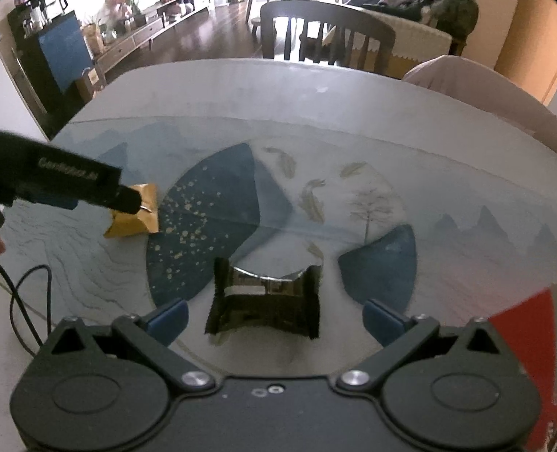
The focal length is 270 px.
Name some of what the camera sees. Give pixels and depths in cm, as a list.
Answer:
- chair (325,12): 63.8 cm
- dark snack packet (265,303): 16.8 cm

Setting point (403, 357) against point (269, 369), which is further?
point (269, 369)

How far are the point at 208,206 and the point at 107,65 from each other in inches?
99.32

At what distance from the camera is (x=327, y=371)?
171 mm

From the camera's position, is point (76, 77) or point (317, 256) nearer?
point (317, 256)

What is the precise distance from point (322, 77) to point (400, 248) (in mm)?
294

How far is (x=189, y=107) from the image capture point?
1.103ft

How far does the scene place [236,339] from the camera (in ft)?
0.604

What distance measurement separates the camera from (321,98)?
0.340 meters

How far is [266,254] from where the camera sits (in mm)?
221

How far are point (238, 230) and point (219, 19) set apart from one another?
405.1cm

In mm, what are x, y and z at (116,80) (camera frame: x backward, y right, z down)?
(-417, -325, -298)

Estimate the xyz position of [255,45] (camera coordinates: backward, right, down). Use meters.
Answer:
(-2.302, -0.226, -1.844)

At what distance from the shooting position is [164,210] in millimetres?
245

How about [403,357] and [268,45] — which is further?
[268,45]

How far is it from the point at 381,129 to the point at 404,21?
1547 mm

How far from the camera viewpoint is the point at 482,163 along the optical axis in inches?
11.25

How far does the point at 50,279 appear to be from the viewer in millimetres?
203
